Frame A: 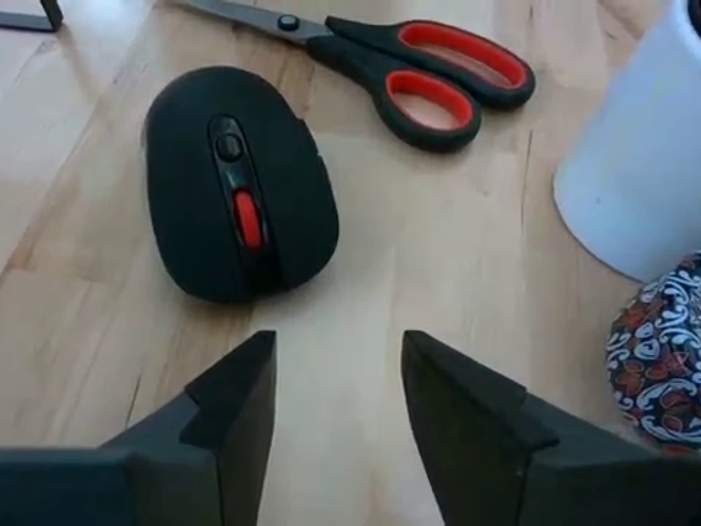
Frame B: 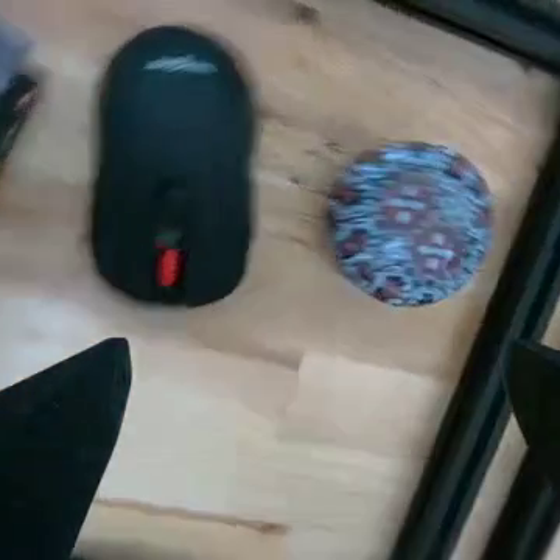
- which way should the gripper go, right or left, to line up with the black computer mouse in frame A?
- left
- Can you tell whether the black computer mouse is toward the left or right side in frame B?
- left
